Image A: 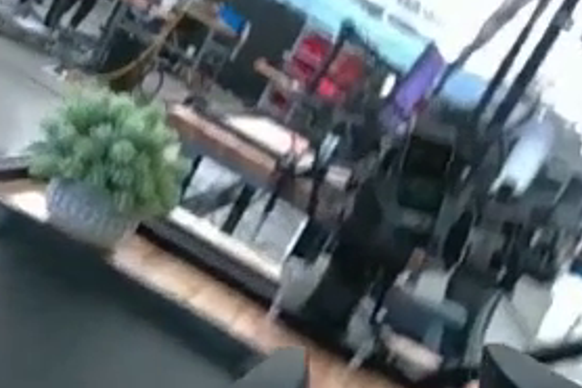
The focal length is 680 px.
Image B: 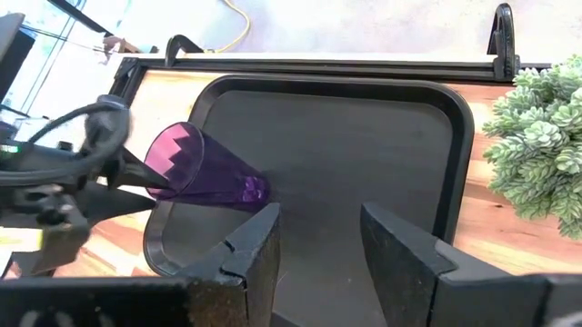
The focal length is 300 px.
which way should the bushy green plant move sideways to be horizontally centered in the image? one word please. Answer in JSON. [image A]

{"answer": "right"}

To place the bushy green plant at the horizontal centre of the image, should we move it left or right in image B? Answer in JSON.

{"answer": "left"}

